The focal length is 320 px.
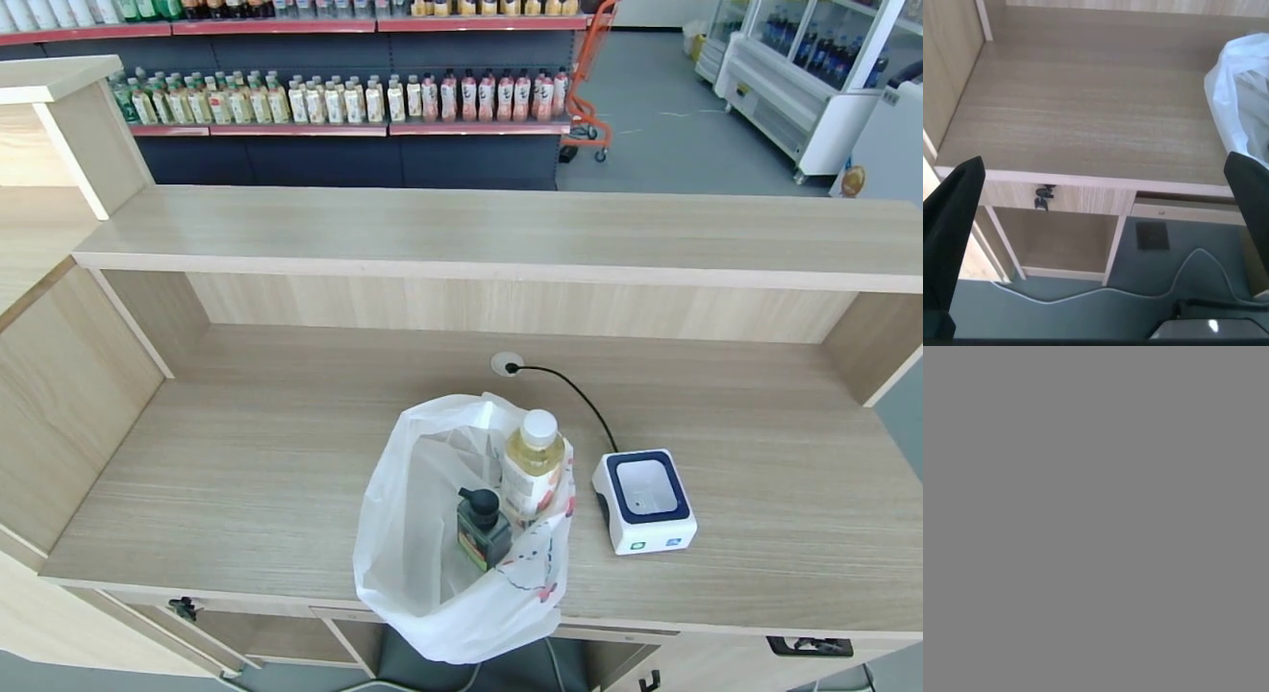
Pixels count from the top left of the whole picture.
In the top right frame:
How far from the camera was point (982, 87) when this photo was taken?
22.33 inches

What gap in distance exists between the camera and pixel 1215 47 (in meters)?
0.687

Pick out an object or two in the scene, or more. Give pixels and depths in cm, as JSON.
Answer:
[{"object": "bag", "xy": [1266, 77], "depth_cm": 60.8}]

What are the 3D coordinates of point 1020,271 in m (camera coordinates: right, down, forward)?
(-0.239, 0.315, 0.994)

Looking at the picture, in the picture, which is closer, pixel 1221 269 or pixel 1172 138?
pixel 1172 138

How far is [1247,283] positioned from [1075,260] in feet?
1.946

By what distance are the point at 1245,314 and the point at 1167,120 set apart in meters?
0.825

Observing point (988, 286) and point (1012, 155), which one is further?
point (988, 286)

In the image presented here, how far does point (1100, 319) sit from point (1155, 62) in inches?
30.96

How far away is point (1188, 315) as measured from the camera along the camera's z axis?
1.035 metres

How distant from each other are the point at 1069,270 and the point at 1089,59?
0.635 m

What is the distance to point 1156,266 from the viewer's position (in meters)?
1.119

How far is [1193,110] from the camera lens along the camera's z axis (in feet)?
1.870

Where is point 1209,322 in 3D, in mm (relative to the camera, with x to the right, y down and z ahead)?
(360, 475, 1027)

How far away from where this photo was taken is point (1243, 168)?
12.0 cm

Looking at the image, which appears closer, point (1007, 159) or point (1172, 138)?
point (1007, 159)

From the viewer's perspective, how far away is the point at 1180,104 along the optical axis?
577mm

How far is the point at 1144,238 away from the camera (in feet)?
3.850
